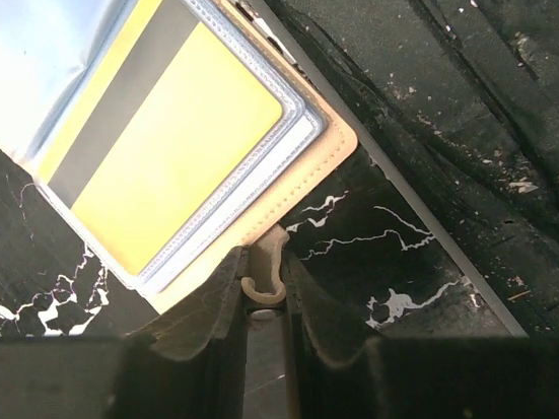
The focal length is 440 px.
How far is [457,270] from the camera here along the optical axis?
136 mm

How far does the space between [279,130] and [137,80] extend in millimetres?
48

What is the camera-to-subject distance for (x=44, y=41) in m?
0.14

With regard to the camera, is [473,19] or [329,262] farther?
[329,262]

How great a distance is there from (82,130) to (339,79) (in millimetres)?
88

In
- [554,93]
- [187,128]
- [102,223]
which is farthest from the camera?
[102,223]

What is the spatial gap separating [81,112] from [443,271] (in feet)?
0.42

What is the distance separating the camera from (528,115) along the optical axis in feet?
0.39

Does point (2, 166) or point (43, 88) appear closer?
point (43, 88)

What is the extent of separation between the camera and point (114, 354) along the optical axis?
3.3 cm

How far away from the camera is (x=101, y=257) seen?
164 millimetres

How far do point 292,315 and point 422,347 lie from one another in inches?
2.31

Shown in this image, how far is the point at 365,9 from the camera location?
124 mm

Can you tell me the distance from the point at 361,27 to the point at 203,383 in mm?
109

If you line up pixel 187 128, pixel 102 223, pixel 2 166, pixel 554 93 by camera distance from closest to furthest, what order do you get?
pixel 554 93, pixel 187 128, pixel 102 223, pixel 2 166

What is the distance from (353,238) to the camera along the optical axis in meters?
0.14

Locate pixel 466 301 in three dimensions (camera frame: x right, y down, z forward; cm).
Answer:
(5.8, 2.9, 13.8)

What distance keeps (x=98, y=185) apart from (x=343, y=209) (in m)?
0.09

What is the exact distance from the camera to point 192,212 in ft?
0.48

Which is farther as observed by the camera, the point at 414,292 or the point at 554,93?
the point at 414,292

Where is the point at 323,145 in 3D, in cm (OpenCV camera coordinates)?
(1.3, -1.9, 13.1)

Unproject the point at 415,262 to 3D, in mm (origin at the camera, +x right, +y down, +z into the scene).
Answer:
(43, 16, 138)

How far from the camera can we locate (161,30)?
12.9 centimetres
